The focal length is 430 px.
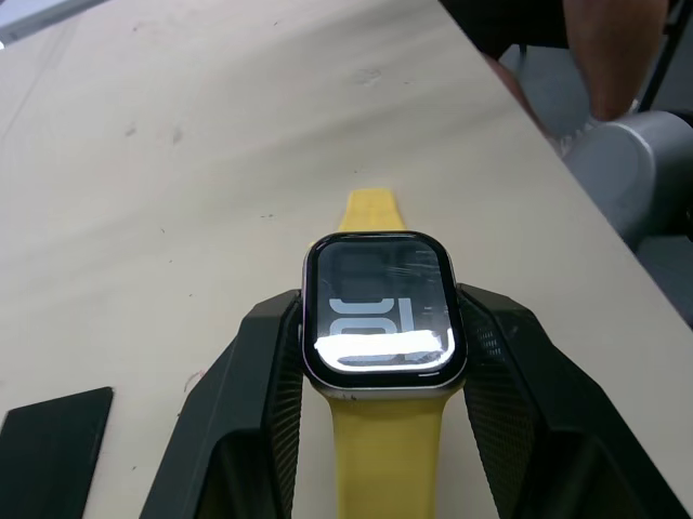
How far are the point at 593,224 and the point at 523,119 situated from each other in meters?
0.092

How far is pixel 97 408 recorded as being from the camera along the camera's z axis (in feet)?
0.689

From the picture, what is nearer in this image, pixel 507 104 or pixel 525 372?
pixel 525 372

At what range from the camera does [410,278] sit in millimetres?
94

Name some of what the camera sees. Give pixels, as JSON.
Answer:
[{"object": "straps", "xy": [375, 211]}]

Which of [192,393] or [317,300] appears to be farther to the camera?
[317,300]

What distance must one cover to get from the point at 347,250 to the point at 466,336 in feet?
0.108

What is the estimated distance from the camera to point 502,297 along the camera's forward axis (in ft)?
0.282

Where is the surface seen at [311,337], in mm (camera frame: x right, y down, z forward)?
(-7, 16, 86)

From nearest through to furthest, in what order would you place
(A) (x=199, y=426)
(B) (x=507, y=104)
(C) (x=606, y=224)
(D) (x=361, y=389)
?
(A) (x=199, y=426) → (D) (x=361, y=389) → (C) (x=606, y=224) → (B) (x=507, y=104)

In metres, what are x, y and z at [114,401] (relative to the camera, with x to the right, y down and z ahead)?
(-0.116, 0.072, 0.212)

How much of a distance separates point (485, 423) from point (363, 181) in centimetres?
18.9

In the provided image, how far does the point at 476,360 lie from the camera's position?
8.2cm

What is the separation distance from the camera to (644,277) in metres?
0.166

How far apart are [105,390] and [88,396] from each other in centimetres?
1.0

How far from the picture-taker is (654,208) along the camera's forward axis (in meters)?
0.335

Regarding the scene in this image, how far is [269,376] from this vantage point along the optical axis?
0.215 feet

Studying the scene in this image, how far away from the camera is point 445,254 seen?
99 millimetres
